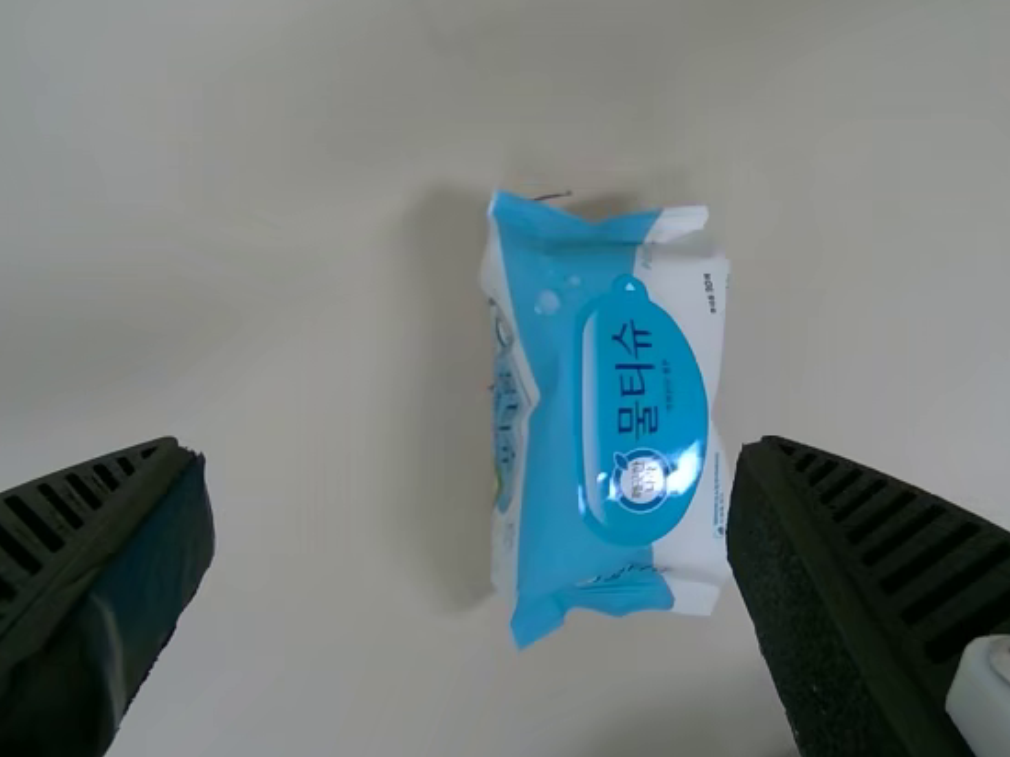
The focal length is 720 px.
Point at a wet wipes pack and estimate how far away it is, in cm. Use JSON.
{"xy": [606, 309], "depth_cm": 22.3}
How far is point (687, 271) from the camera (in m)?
0.235
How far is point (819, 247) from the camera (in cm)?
30.1
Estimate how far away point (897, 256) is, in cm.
30.9
